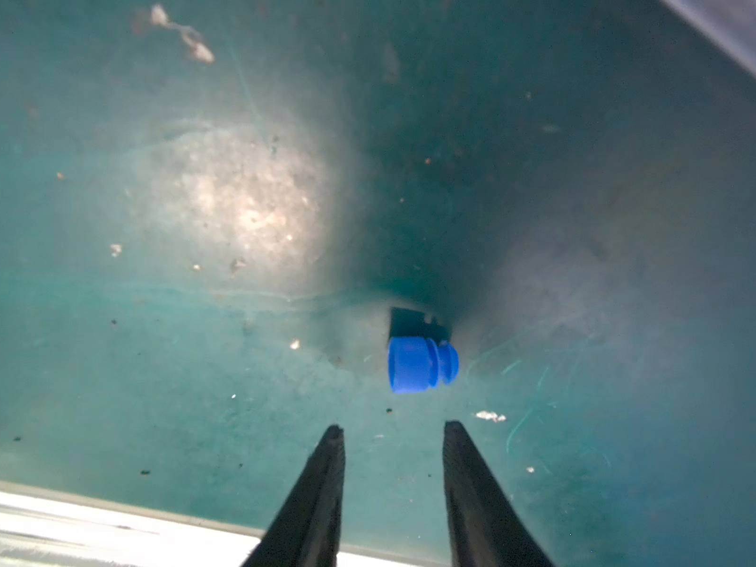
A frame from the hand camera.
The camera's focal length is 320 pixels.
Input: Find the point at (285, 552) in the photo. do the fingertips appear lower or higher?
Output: Higher.
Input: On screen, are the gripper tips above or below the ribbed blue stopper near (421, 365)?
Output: Below.
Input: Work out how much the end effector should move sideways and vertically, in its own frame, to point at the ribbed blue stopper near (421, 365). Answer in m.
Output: Right by 0.010 m / up by 0.022 m.
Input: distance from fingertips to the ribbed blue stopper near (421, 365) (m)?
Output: 0.025 m.
